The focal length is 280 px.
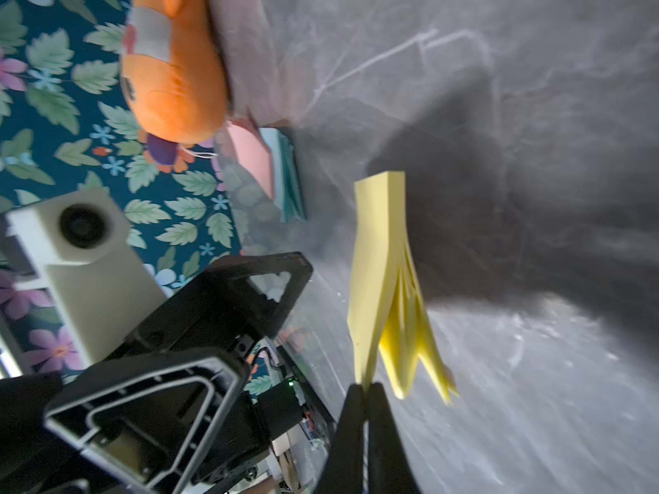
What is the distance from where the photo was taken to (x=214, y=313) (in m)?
0.19

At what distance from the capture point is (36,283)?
146 millimetres

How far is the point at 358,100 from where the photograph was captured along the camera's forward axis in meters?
0.14

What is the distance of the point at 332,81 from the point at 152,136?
0.27 metres

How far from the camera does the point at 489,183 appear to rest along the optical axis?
93 millimetres

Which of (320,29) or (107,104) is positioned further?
(107,104)

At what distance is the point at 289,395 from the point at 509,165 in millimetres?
443

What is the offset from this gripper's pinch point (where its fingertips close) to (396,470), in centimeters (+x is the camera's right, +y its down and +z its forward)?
(0.4, -0.3, -3.5)

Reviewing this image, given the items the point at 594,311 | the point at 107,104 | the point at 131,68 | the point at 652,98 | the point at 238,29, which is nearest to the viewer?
the point at 652,98

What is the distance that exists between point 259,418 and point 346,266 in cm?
31.5

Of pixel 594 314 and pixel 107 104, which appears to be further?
pixel 107 104

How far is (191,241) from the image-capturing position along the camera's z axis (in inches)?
25.78

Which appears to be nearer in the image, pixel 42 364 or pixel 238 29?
pixel 238 29

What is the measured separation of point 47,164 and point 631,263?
0.72 m

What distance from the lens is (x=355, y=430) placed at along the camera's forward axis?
73 mm

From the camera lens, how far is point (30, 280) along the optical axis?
0.477 feet

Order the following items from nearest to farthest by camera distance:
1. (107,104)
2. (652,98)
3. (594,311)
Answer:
1. (652,98)
2. (594,311)
3. (107,104)

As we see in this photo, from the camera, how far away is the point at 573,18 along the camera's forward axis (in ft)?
0.20

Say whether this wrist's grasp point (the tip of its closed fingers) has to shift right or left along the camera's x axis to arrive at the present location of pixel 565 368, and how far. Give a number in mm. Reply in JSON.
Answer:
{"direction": "right", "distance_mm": 70}

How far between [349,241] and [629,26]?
0.15 meters

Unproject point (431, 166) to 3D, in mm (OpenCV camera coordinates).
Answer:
(44, -32, 114)

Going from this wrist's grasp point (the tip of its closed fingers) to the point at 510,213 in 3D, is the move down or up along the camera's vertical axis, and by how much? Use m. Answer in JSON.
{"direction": "up", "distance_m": 0.059}

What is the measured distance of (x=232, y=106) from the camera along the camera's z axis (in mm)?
355

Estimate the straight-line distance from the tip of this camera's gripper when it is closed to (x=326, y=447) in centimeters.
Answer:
36.0

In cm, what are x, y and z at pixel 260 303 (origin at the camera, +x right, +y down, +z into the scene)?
(-4.6, 3.6, 19.8)

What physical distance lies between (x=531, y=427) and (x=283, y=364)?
440 mm

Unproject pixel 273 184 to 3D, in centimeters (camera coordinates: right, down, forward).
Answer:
(-5.5, -6.1, 29.1)
